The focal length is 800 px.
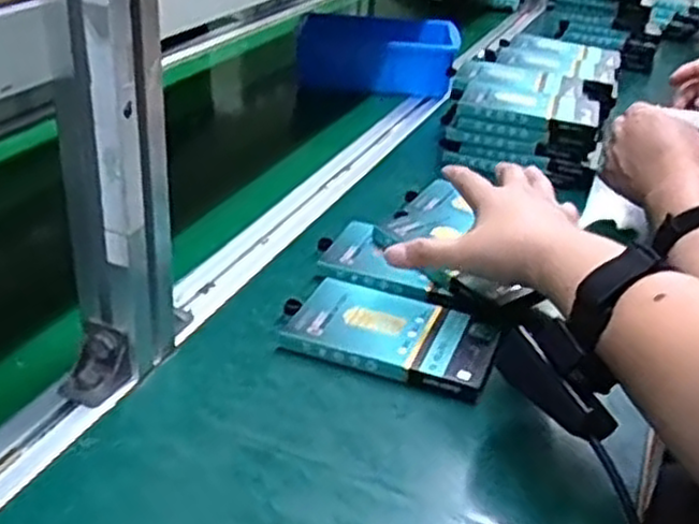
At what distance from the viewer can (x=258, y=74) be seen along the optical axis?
4.307 ft

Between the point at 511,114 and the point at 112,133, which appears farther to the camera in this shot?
the point at 511,114

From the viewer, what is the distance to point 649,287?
1.303ft

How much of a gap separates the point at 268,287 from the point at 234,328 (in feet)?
0.181

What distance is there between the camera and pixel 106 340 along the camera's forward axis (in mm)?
480

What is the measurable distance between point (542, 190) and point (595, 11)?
722 mm

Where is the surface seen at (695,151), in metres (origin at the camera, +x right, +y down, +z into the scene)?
(0.289, -0.092, 0.667)

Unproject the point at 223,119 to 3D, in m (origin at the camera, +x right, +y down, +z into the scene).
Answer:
(-0.204, -0.231, 1.317)

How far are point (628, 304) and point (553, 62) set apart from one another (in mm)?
586

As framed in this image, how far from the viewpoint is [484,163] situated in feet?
2.651

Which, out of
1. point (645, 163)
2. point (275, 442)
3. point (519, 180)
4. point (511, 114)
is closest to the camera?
point (275, 442)

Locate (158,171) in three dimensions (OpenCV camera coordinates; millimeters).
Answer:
(-107, -50, 452)

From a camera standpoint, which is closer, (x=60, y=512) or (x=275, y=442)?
(x=60, y=512)

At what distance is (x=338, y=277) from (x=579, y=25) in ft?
2.562

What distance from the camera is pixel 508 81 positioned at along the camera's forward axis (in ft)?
2.812

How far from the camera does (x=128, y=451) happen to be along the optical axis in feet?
1.452

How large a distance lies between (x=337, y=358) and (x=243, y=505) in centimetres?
13.1

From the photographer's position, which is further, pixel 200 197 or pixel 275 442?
pixel 200 197

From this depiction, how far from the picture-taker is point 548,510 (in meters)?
0.433

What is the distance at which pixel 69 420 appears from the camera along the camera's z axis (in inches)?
18.11

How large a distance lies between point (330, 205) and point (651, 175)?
0.911ft

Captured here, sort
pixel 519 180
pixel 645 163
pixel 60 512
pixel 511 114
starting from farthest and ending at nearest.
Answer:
pixel 511 114 > pixel 645 163 > pixel 519 180 > pixel 60 512

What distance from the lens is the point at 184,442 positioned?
45.4 cm
